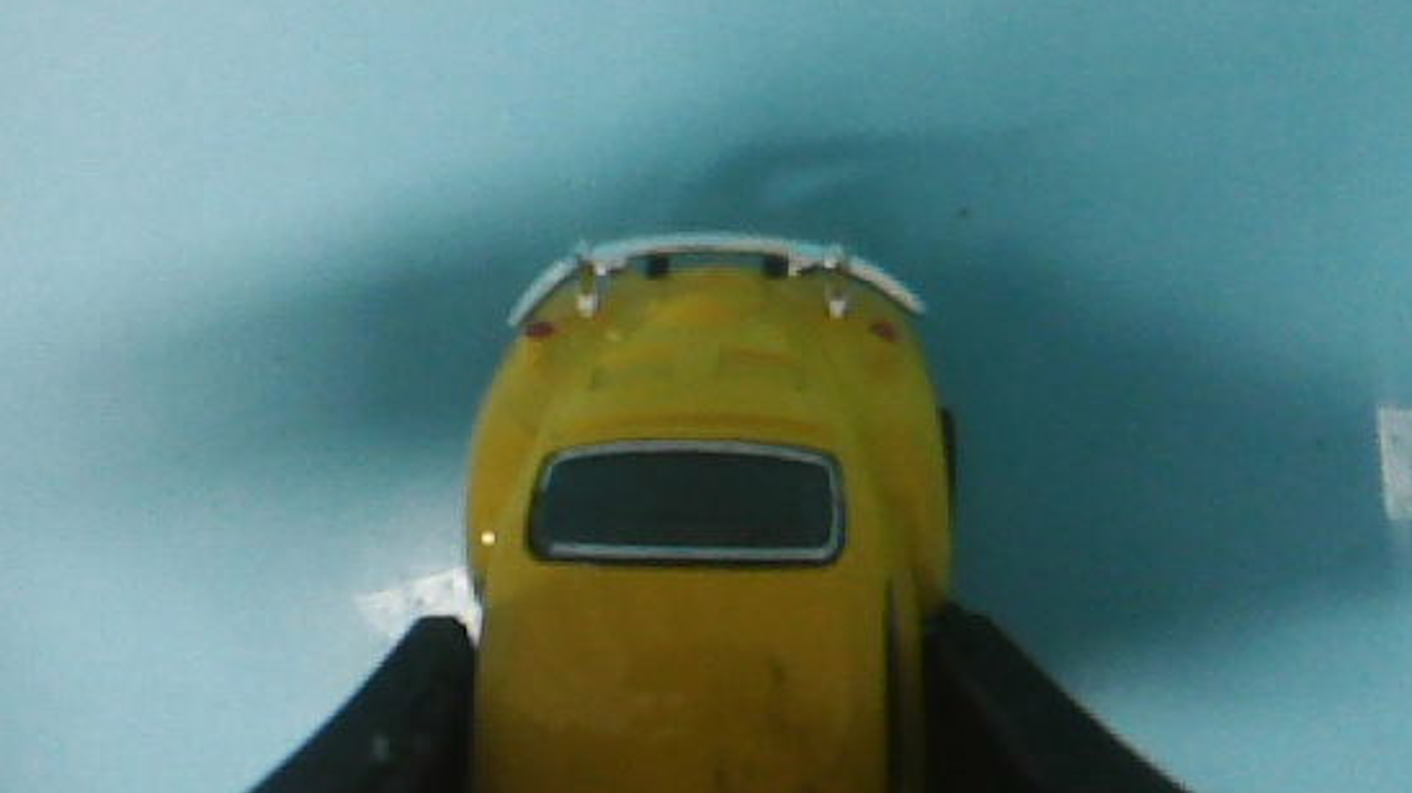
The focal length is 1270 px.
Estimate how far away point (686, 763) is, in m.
0.095
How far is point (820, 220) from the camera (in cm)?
12.9
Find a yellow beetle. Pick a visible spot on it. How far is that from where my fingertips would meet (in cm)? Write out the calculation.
Where the fingertips would meet: pixel (695, 775), depth ≈ 11.6 cm
Yellow beetle: pixel (712, 480), depth ≈ 10.2 cm
Ahead = object depth - fingertip depth = 10.2 - 11.6 = -1.4 cm
Right of the fingertips ≈ 0.1 cm
Down from the fingertips ≈ -2.8 cm
Straight-line distance = √(ahead² + right² + down²) = √((-1.4)² + 0.1² + (-2.8)²) = 3.1 cm
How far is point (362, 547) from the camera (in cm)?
14.1
